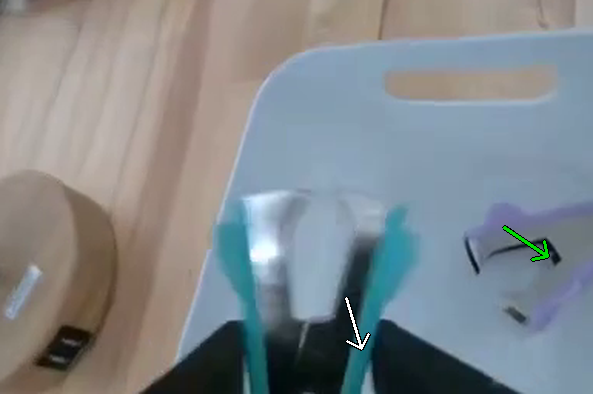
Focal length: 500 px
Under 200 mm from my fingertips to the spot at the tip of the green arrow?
yep
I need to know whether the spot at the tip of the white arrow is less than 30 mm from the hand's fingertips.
yep
